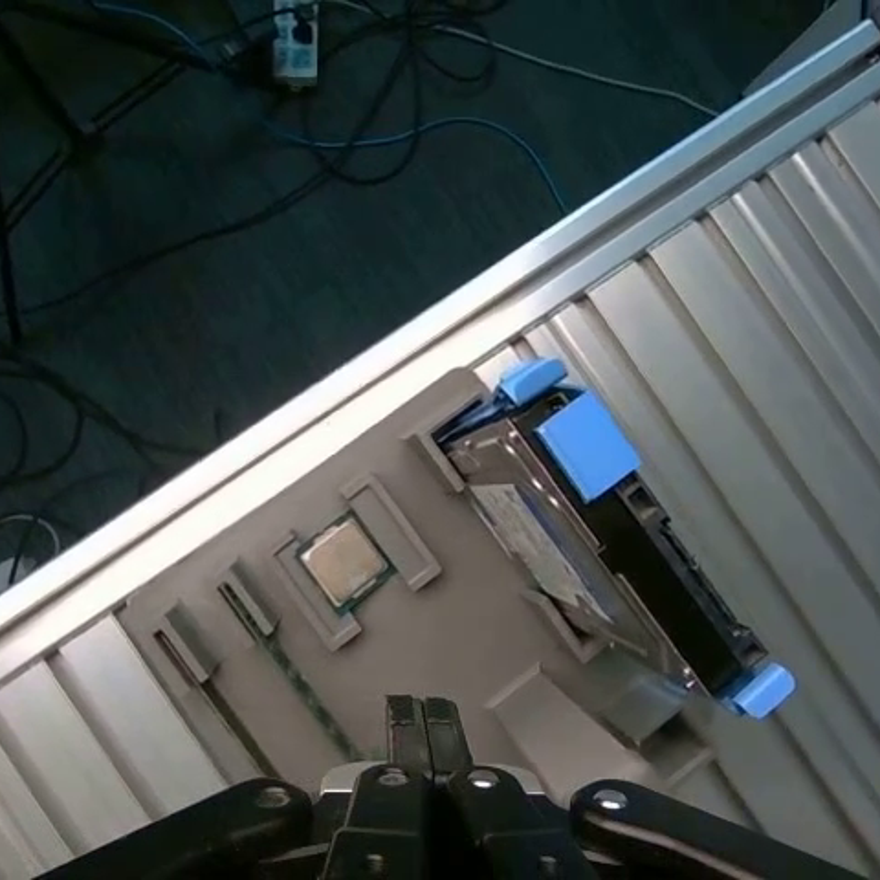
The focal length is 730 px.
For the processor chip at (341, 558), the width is 32 mm.
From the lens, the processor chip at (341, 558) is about 341 mm away.
